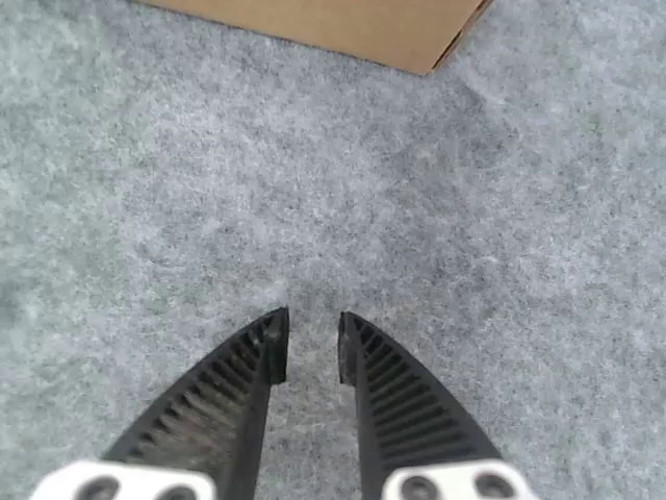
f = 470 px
Along the camera's viewing axis, the point at (597, 351) is 16.6 centimetres out.
The z-distance from the camera to the point at (288, 382) is 14.2 centimetres.
The range from the camera to the point at (365, 119) is 16.3 centimetres.
Measured point to point, the point at (135, 64) and the point at (365, 119) are 7.6 centimetres apart.
Along the camera's viewing axis, the point at (62, 128) is 14.1 centimetres out.
A string stretched from the point at (62, 128) to the point at (540, 31) would measure 17.5 centimetres.
Along the camera's viewing axis, the point at (135, 64) is 14.9 centimetres out.
